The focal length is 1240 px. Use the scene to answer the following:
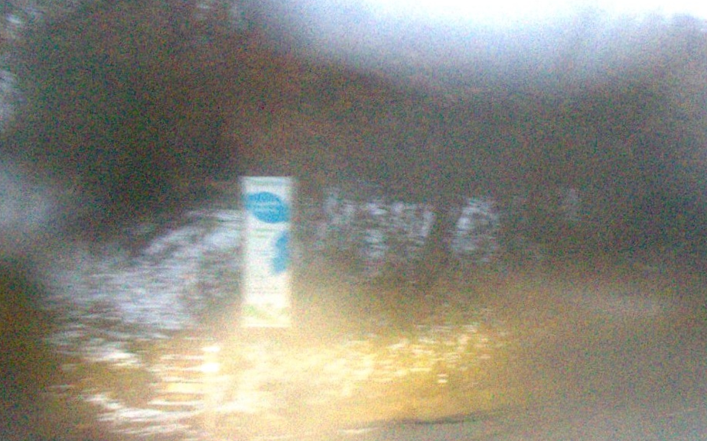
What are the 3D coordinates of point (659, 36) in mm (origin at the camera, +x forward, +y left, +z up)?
(27648, -6854, 3942)

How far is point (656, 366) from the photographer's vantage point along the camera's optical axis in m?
27.9

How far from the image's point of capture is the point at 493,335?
2143cm

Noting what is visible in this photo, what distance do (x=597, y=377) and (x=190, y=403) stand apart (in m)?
11.0

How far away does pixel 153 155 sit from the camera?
2704 centimetres

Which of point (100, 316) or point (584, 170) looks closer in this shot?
point (100, 316)

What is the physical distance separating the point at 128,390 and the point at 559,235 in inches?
577

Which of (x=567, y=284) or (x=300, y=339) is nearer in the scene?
(x=300, y=339)

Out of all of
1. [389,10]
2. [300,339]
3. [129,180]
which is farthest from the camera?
[129,180]

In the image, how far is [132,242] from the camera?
23338 mm

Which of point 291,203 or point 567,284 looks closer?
point 291,203

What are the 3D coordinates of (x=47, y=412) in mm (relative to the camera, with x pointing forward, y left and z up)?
(15637, 3847, -2306)

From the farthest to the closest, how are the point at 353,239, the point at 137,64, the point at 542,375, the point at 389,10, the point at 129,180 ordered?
1. the point at 129,180
2. the point at 137,64
3. the point at 542,375
4. the point at 353,239
5. the point at 389,10

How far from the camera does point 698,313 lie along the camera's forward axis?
3560cm

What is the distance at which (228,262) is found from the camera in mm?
20019

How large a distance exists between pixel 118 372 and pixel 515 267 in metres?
11.5

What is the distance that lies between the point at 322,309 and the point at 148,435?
4315mm

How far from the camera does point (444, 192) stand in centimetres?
2189

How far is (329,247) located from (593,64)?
7.25 metres

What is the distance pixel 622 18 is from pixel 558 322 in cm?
604

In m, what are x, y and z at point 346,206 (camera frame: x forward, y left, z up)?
(19.42, 0.11, 0.20)

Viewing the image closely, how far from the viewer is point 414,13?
18.4 m

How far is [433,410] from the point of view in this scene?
18.1 meters
